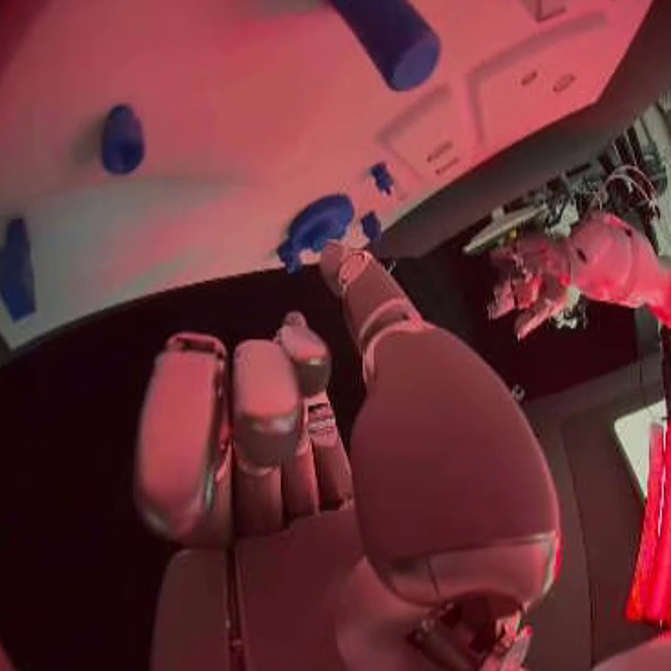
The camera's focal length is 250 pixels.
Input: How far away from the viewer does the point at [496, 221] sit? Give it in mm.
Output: roughly 1320 millimetres
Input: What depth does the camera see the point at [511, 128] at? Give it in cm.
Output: roughly 16.5 centimetres
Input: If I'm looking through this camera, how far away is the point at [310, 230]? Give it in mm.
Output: roughly 196 millimetres
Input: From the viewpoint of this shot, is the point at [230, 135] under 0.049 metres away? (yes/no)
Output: no
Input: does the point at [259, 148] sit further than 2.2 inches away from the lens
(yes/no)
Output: yes
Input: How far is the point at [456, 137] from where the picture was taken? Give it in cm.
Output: roughly 16.0 centimetres
